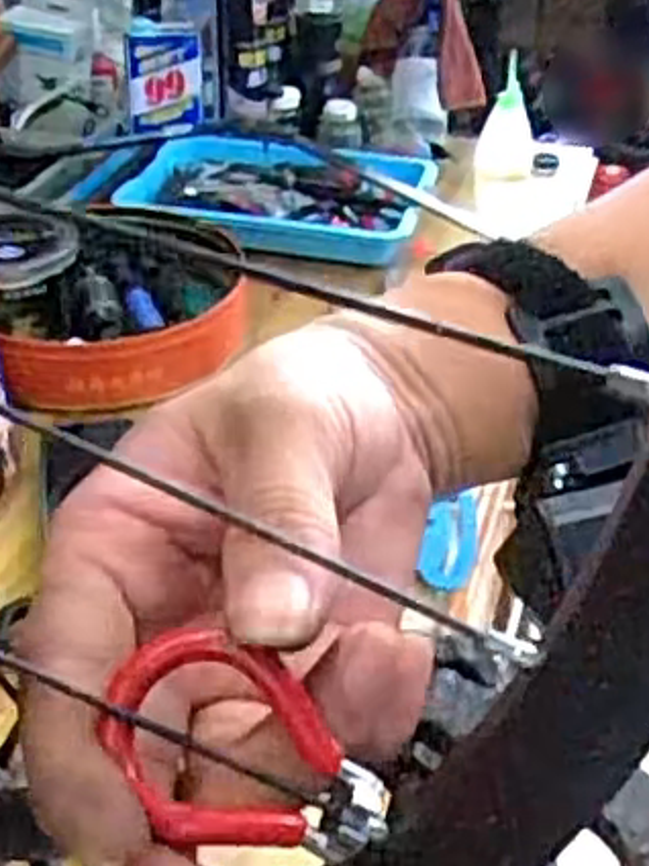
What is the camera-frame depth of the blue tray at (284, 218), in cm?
129.8
